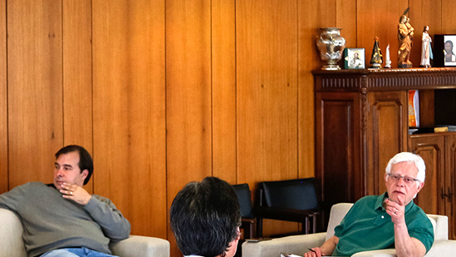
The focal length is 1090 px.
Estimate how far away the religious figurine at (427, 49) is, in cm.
893.0
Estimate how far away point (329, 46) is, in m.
8.25
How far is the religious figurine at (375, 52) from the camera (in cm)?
848.4
